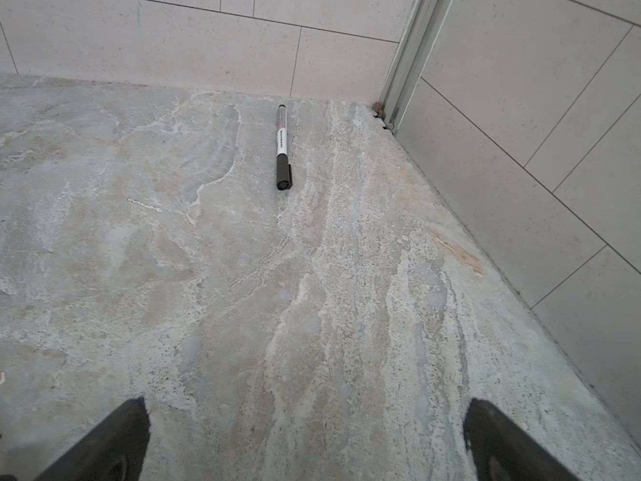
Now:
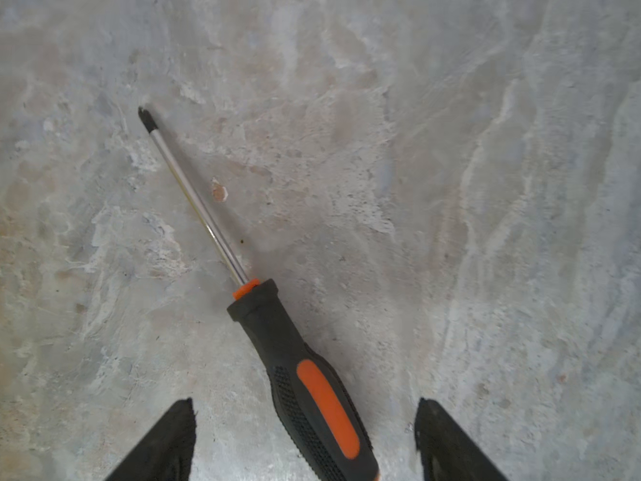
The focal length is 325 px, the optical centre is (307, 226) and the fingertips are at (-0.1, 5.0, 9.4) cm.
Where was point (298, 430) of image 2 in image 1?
out of view
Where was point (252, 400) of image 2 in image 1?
out of view
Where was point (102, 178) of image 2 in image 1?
out of view
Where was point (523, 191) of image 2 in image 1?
[324, 357]
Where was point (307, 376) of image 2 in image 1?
out of view
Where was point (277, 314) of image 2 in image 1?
out of view
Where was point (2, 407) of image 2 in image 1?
out of view
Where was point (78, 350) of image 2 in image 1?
out of view
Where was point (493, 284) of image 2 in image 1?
[305, 458]
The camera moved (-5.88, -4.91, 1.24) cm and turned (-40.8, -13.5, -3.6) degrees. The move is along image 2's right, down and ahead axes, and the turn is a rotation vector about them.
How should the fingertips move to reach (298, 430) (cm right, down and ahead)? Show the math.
In image 1: out of view, so can't triangulate
Estimated depth ≈ 13.7 cm
Right of the camera ≈ -0.4 cm
Down from the camera ≈ 8.0 cm
Offset = (right, down, depth) − fingertips = (-0.4, 8.0, 13.7) − (-0.1, 5.0, 9.4) = (-0.3, 3.0, 4.3) cm
Between the fingers? no
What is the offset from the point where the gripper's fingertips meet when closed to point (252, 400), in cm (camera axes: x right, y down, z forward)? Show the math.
In image 1: out of view, so can't triangulate
Estimated depth ≈ 16.0 cm
Right of the camera ≈ -2.7 cm
Down from the camera ≈ 8.0 cm
Offset = (right, down, depth) − fingertips = (-2.7, 8.0, 16.0) − (-0.1, 5.0, 9.4) = (-2.6, 3.0, 6.6) cm
Between the fingers? no
